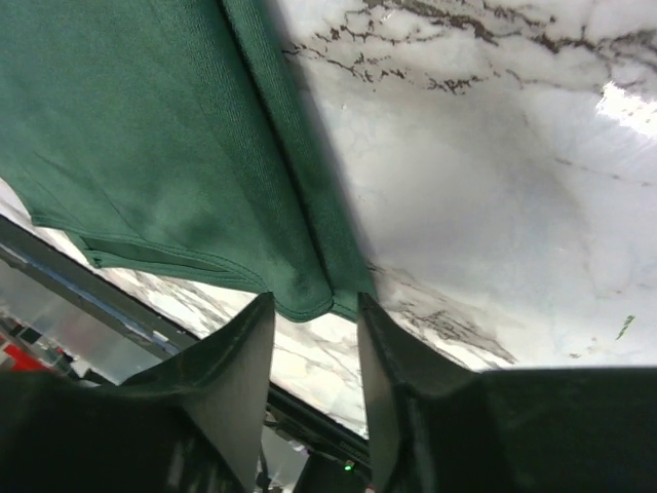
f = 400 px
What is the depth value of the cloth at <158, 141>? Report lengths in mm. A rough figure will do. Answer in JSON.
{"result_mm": 161}
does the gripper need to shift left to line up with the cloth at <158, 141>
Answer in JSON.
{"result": true}
